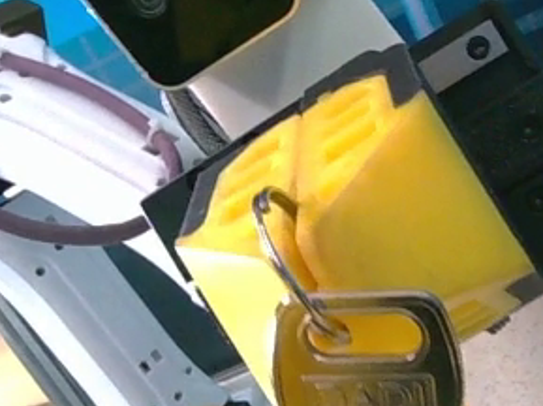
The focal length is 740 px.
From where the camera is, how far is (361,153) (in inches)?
4.28

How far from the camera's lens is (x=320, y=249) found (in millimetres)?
98

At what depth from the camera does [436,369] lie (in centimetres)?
8.4

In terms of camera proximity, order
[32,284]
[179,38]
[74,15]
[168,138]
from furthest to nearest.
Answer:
[74,15]
[32,284]
[168,138]
[179,38]

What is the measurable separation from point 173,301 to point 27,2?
48.5cm

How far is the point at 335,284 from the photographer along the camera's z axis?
0.096 meters

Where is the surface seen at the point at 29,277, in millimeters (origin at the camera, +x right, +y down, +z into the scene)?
(-136, 42, 448)

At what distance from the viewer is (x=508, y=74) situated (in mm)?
167

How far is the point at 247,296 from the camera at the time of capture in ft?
0.350

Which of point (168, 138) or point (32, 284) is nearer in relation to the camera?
point (168, 138)

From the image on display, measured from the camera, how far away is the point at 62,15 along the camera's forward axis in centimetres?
73.6

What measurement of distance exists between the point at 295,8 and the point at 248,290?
8.9 centimetres

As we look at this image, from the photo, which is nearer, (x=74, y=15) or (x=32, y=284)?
(x=32, y=284)

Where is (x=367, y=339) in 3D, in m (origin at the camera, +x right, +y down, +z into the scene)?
(0.012, 0.016, 0.088)

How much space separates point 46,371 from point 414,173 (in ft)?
2.726

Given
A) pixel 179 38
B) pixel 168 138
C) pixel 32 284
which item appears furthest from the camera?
pixel 32 284

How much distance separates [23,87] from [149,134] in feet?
0.226

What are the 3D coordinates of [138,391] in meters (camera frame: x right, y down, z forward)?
(-0.080, 0.116, 0.474)

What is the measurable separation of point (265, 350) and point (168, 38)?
0.309 feet

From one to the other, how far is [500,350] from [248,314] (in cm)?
60.3

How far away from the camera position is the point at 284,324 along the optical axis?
0.303 ft

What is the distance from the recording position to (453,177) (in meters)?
0.107

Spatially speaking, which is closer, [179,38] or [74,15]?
[179,38]
